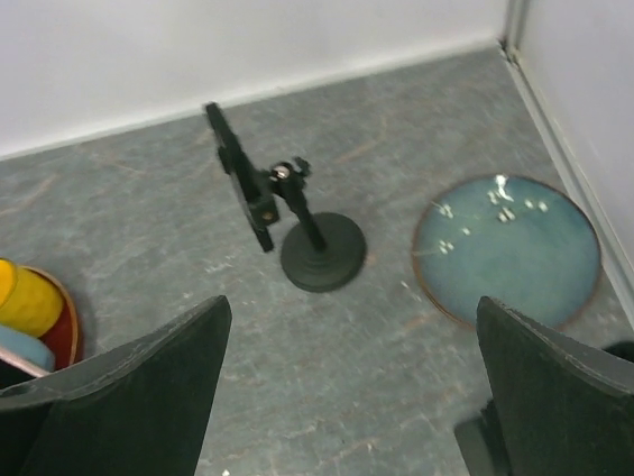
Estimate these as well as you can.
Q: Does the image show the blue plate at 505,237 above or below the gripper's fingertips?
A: In the image, the blue plate at 505,237 is above the gripper's fingertips.
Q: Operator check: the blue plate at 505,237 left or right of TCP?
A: Hmm, right.
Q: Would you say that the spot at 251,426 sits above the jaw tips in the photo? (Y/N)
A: N.
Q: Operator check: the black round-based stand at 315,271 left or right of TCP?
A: Hmm, left.
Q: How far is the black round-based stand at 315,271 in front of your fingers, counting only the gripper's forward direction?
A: 249 millimeters or so.
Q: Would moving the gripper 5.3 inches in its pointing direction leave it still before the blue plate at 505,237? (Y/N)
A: Y
